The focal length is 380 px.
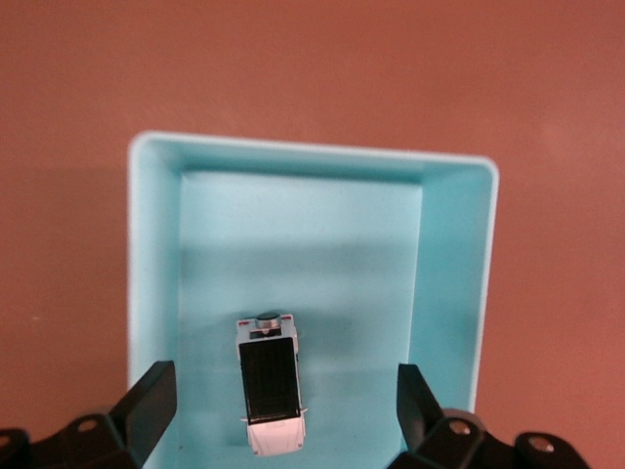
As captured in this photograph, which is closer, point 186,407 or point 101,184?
point 101,184

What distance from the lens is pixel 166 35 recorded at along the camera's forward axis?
310mm

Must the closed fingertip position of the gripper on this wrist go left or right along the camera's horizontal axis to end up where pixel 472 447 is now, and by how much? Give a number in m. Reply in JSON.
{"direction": "right", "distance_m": 0.052}

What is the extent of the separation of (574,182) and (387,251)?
0.210 meters

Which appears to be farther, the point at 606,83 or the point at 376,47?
the point at 606,83

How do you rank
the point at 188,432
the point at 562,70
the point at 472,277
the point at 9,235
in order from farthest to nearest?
the point at 562,70 > the point at 188,432 > the point at 9,235 > the point at 472,277

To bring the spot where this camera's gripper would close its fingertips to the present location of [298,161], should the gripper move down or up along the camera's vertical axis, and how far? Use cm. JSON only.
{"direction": "up", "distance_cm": 11.5}

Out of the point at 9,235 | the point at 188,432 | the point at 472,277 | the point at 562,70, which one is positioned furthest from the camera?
the point at 562,70

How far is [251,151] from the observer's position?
25.4cm

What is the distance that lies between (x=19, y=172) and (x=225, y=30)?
205 mm

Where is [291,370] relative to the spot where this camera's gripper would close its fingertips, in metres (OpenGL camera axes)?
(-0.008, -0.049, -0.141)

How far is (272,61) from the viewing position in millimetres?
325

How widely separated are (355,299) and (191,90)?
0.235 metres

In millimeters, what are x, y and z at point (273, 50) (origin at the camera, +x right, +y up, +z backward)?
(-35, 160, -324)

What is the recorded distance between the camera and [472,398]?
0.280 meters

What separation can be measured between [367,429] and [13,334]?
12.95 inches

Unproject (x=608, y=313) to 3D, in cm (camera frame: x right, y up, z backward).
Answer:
(31.6, -8.3, -40.2)

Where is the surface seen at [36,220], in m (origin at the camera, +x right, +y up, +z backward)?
(-0.230, 0.013, -0.310)

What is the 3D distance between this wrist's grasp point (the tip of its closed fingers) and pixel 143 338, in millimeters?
134

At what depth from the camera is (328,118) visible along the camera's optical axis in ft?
1.106

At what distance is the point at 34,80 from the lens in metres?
0.299

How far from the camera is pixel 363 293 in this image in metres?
0.357

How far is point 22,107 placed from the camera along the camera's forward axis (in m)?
0.300

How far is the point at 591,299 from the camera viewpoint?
397mm

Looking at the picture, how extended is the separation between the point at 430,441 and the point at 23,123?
0.363 m

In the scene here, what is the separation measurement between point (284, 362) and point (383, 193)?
17.2cm
